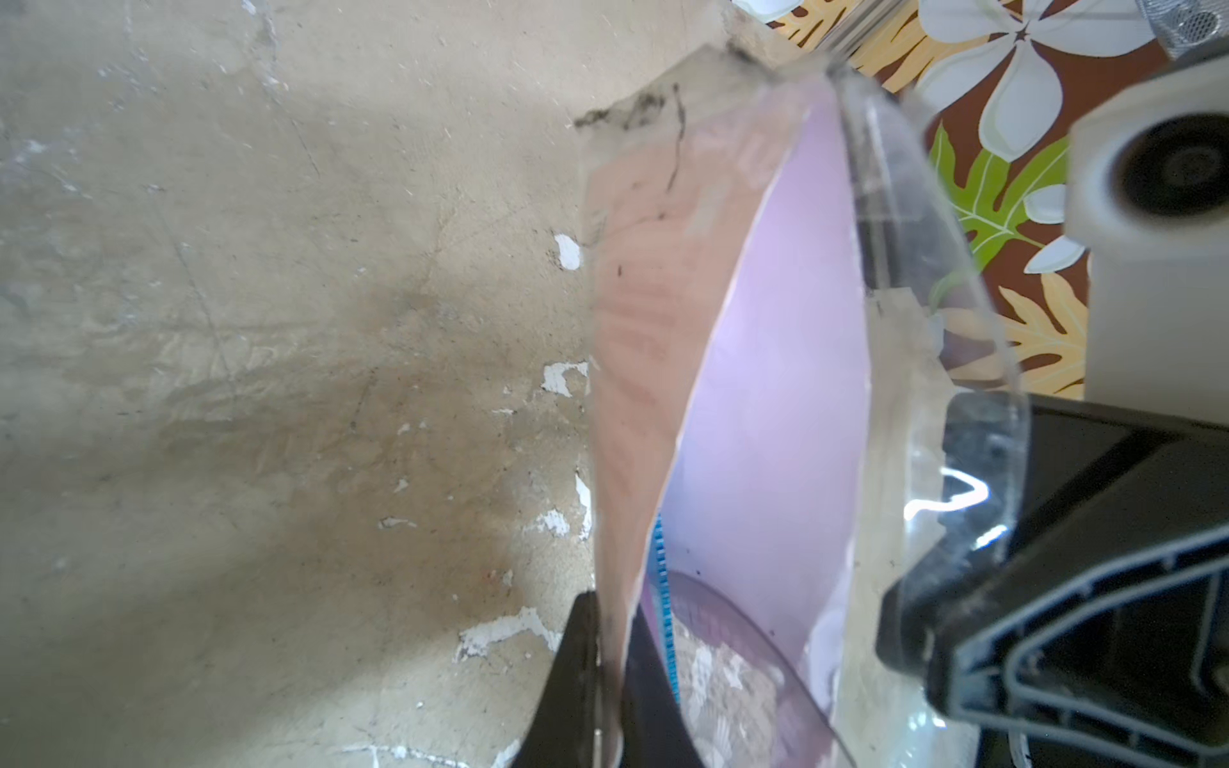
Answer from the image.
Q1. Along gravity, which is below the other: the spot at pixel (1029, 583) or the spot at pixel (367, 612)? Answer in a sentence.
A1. The one that's lower is the spot at pixel (367, 612).

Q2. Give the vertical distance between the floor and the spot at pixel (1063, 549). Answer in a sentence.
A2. The spot at pixel (1063, 549) is 0.155 metres above the floor.

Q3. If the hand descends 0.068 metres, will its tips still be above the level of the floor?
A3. yes

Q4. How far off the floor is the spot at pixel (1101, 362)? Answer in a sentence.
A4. Relative to the floor, the height of the spot at pixel (1101, 362) is 0.165 metres.

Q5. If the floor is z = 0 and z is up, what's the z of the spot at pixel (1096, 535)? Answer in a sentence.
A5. Relative to the floor, the height of the spot at pixel (1096, 535) is 0.159 metres.

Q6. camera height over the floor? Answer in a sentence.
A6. The lens's height over the floor is 0.179 metres.

